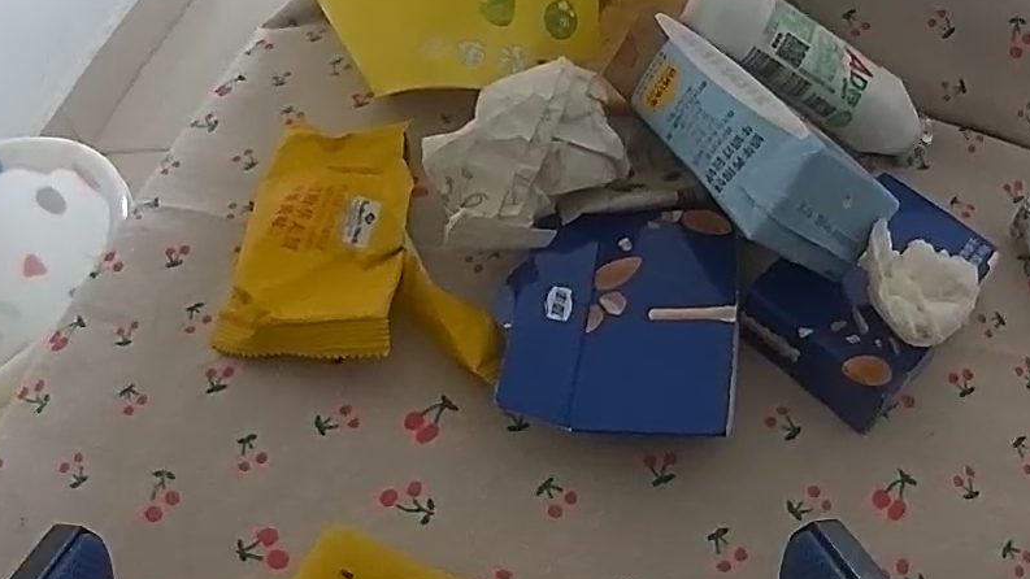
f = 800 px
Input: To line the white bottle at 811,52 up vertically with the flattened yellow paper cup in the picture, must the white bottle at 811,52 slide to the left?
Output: yes
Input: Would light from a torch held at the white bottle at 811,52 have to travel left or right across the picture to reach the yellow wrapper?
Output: left
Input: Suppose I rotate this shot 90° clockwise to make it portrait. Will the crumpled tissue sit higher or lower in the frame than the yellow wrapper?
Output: lower
